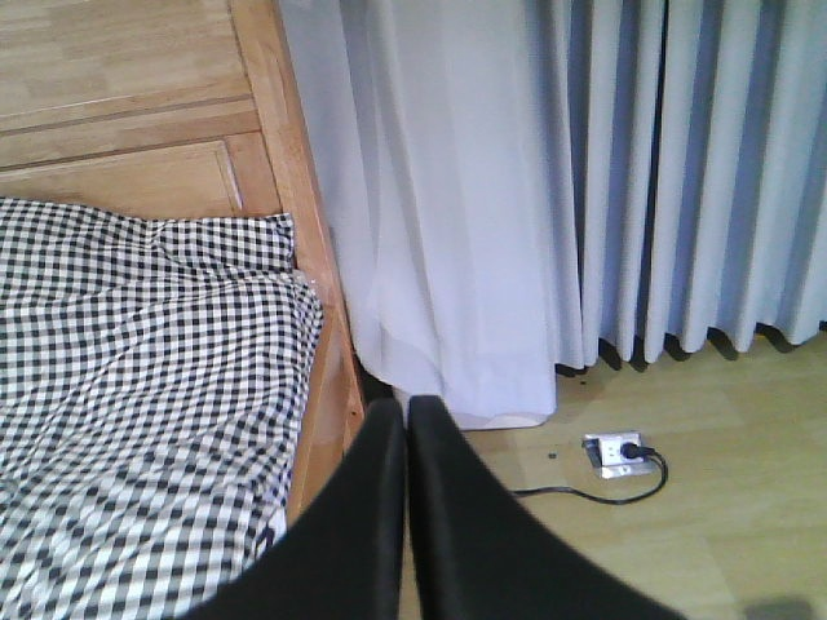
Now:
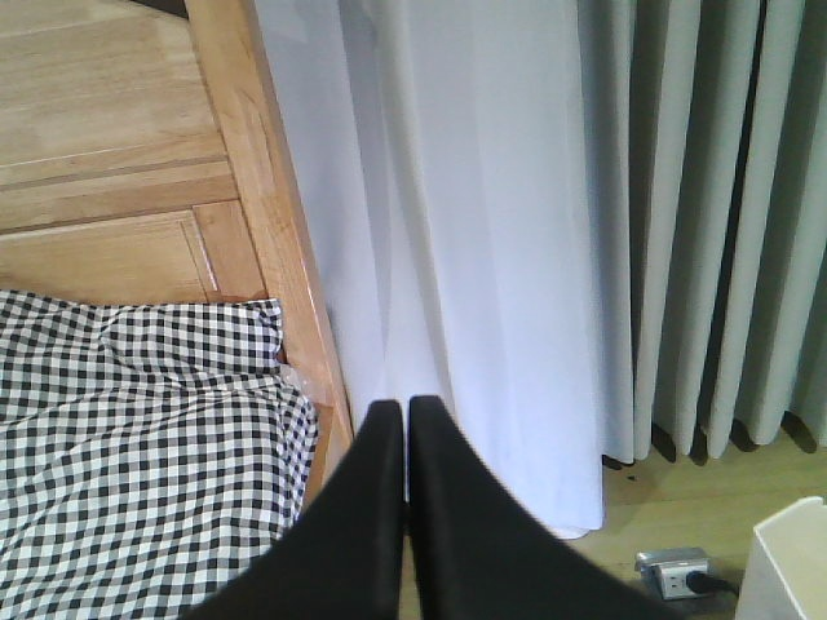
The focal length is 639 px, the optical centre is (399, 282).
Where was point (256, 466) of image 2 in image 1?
[279, 322]
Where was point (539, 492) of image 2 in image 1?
[502, 382]
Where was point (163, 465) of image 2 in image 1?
[210, 322]
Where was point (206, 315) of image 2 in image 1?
[234, 226]
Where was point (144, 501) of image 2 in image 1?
[197, 345]
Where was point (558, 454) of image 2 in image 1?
[517, 349]
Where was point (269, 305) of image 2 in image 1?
[283, 218]
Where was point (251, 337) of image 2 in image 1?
[269, 243]
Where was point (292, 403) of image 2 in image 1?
[303, 293]
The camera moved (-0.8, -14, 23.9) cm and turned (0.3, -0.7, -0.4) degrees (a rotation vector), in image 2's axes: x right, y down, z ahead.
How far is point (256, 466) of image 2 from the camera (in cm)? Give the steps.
Match in image 1: (279, 322)
Lens distortion: small
With the camera's turn undone = (279, 322) rotated by (-0.3, 0.7, 0.4) degrees = (287, 324)
Shift in y = 324 - 466 = -142 px
Pixels from centre = 324 - 282 = 42 px
Depth = (focal length × move down - pixels from centre × move ahead) / shift = (639 × (-14) - 42 × 23.9) / (-142) = (-8946 - 1003.8) / (-142) = -9949.8 / (-142) = 70.1 cm
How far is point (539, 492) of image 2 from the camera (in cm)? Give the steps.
Match in image 1: (502, 382)
Lens distortion: small
With the camera's turn undone = (502, 382) rotated by (-0.3, 0.7, 0.4) degrees = (509, 386)
Shift in y = 386 - 492 = -106 px
Pixels from centre = 386 - 282 = 104 px
Depth = (focal length × move down - pixels from centre × move ahead) / shift = (639 × (-14) - 104 × 23.9) / (-106) = (-8946 - 2485.6) / (-106) = -11431.6 / (-106) = 107.8 cm
